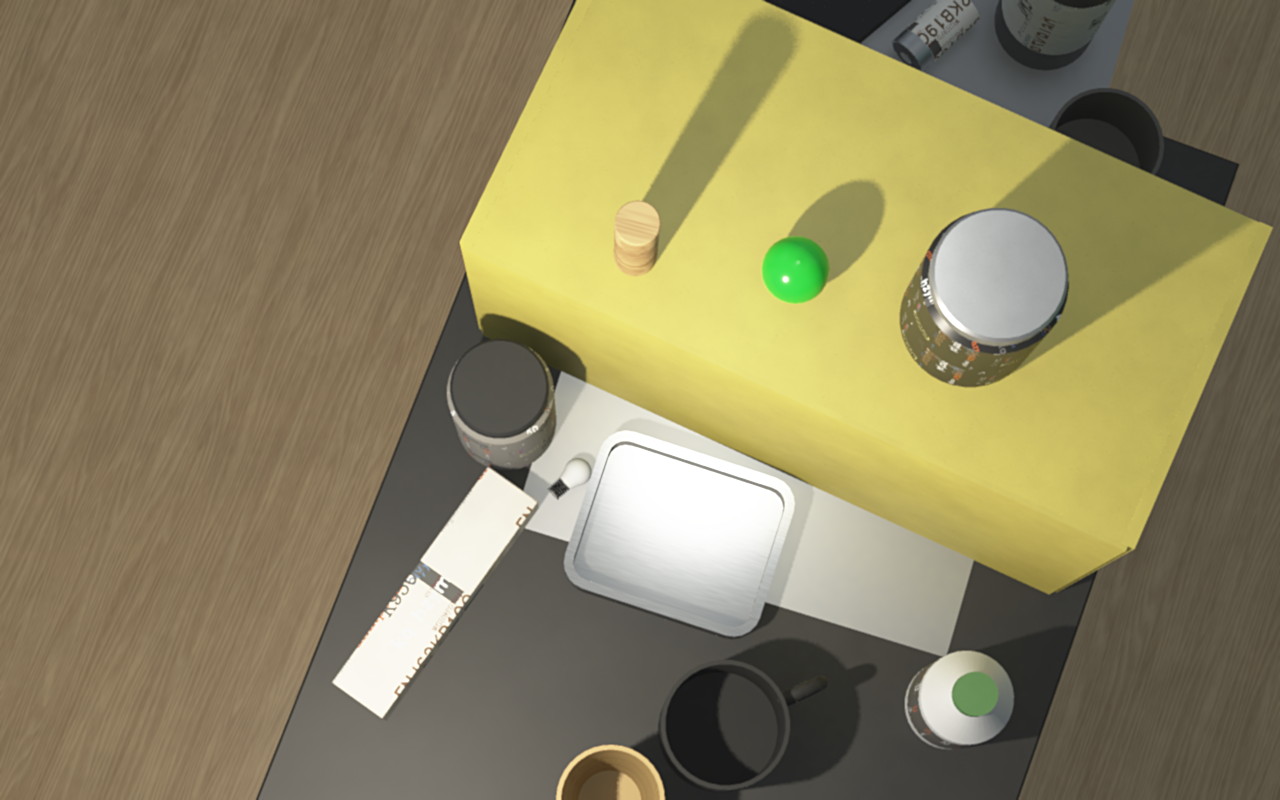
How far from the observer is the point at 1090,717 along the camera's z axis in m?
2.72

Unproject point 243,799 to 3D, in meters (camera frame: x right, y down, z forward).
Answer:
(-0.402, 0.405, 2.689)

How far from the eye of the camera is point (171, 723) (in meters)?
2.70

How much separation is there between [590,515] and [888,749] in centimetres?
27.5

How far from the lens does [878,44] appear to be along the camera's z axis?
2.01 metres

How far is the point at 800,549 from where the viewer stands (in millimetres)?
1942

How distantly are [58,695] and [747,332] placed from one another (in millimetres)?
1268

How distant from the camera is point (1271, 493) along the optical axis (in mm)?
2758

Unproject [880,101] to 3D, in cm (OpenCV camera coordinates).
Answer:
(15.5, -19.2, 170.5)

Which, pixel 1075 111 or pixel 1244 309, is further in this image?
pixel 1244 309

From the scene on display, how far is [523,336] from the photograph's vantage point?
189.1 cm

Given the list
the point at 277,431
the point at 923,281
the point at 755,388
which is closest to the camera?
the point at 923,281

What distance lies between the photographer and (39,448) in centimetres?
274.6

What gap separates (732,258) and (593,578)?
344 millimetres

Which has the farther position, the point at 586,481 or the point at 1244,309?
the point at 1244,309

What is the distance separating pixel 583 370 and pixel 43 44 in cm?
113.8

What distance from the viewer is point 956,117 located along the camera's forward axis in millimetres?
1704

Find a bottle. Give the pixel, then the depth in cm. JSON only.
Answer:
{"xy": [959, 700], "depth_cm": 178.6}
